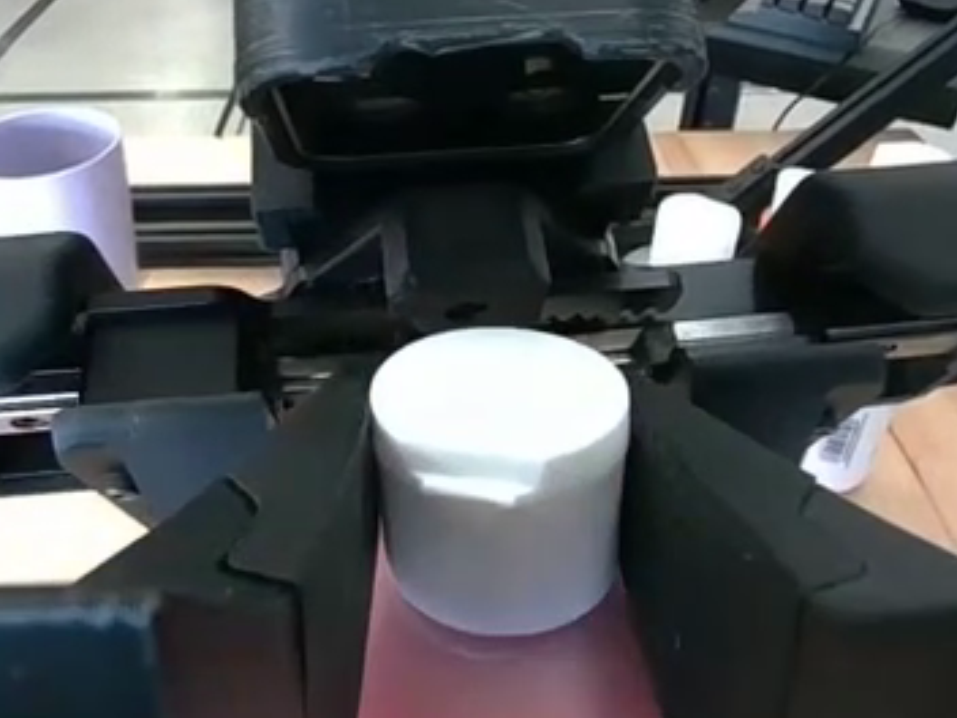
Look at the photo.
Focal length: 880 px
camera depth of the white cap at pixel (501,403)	9.0 centimeters
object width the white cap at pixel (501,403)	2.4 centimeters
